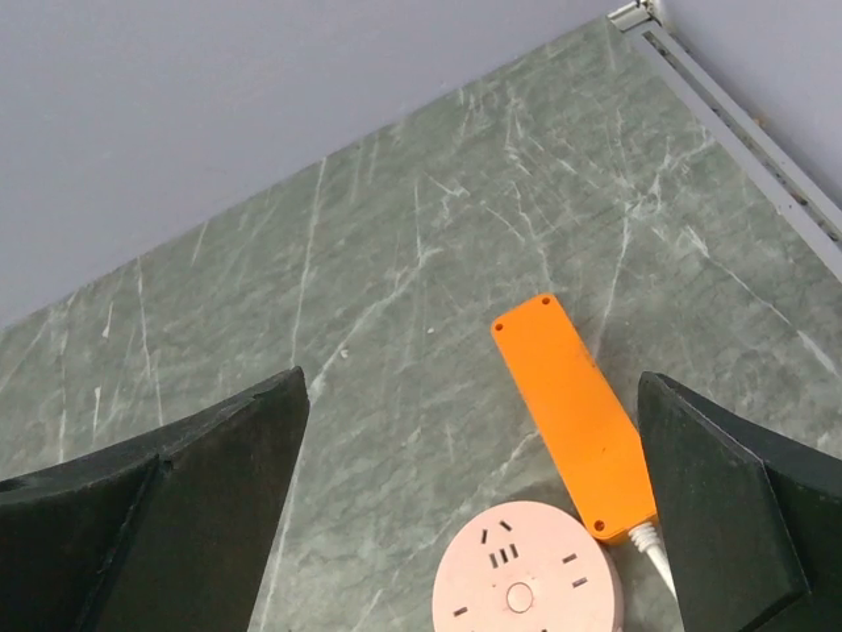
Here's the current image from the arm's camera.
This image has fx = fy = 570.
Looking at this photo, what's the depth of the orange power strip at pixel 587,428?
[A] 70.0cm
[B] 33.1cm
[B]
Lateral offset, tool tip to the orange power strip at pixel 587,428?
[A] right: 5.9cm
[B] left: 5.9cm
[A]
